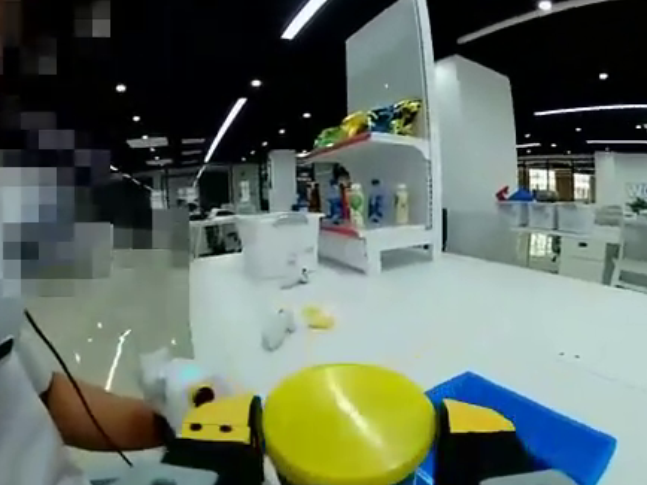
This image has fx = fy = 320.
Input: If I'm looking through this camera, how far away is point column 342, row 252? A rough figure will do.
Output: 1.3 m.
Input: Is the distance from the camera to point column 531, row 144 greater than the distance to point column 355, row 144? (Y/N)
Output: Y.
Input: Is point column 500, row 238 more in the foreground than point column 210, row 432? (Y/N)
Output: N.
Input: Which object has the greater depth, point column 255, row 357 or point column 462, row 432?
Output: Point column 255, row 357.
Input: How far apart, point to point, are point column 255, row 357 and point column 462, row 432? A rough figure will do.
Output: 0.6 m.
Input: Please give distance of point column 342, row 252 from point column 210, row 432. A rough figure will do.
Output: 1.2 m.
